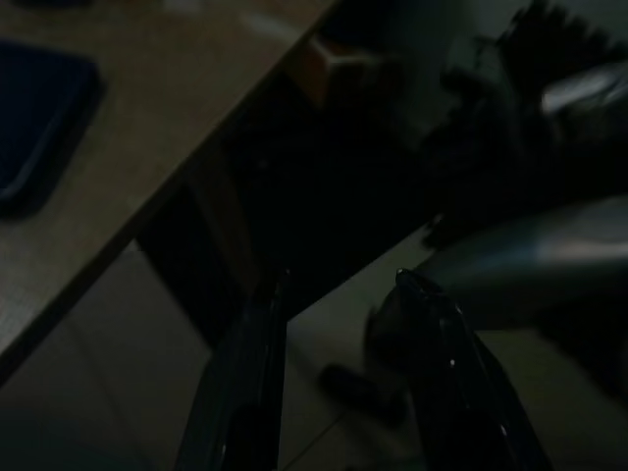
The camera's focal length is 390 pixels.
Report the depth value at pixel (394, 451). Measure in cm. Format: JSON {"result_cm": 79.7}
How far from pixel (356, 366) is pixel (343, 362)? Measure in cm. Format: JSON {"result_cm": 3.0}
For pixel (356, 366) and pixel (199, 422), which is farther from the camera? Format: JSON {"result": "pixel (356, 366)"}
Quick one: depth of pixel (343, 362)? Measure in cm. Format: JSON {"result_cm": 88.4}
Depth-wise, pixel (481, 374) or pixel (152, 273): which comes first? Format: JSON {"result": "pixel (481, 374)"}
